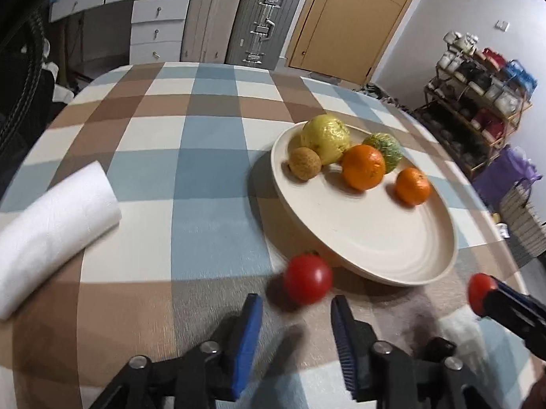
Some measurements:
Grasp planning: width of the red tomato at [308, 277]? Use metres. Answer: The red tomato at [308, 277]: about 0.028 metres.
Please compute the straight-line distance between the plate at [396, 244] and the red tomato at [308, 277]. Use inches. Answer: About 4.4 inches, straight-line.
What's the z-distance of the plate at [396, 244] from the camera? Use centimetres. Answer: The depth is 20.6 centimetres.
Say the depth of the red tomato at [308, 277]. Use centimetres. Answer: I'd estimate 13.2 centimetres.
